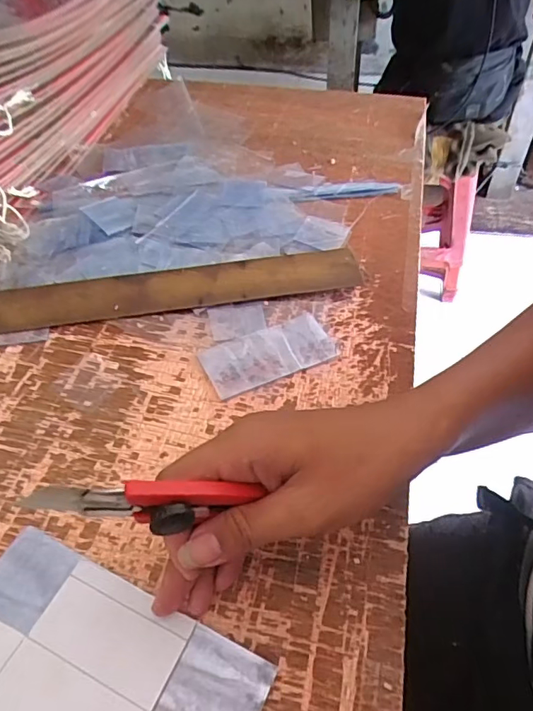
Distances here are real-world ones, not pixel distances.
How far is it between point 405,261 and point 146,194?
11.24 inches

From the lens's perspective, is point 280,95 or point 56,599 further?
point 280,95

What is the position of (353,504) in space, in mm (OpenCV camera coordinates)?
(43, 73, 245)

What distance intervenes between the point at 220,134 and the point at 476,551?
0.58 metres

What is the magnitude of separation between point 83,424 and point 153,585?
12.9 centimetres

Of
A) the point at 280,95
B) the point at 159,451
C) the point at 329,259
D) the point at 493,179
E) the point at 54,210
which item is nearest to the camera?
the point at 159,451

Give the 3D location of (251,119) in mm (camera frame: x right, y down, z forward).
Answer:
(-22, -336, 710)

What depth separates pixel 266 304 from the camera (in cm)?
44.2

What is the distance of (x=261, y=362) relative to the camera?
1.314ft

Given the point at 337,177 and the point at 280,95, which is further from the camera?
the point at 280,95

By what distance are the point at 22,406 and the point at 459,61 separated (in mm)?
1329

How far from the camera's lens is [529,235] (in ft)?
6.87

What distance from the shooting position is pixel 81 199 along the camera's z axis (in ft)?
1.72

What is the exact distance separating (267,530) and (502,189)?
232.3 cm

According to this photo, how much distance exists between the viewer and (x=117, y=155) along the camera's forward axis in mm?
626

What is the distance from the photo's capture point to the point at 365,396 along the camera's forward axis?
1.259 feet

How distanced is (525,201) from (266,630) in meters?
2.38

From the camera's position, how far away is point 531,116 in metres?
2.04

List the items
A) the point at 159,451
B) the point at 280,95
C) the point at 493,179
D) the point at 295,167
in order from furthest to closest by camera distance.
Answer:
the point at 493,179 → the point at 280,95 → the point at 295,167 → the point at 159,451

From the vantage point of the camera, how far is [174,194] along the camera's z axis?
1.775 ft

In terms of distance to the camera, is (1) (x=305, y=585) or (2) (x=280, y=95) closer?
(1) (x=305, y=585)

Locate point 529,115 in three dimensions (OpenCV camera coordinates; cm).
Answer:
(107.5, -98.0, 203.6)

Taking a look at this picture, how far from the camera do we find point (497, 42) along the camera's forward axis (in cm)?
133.7
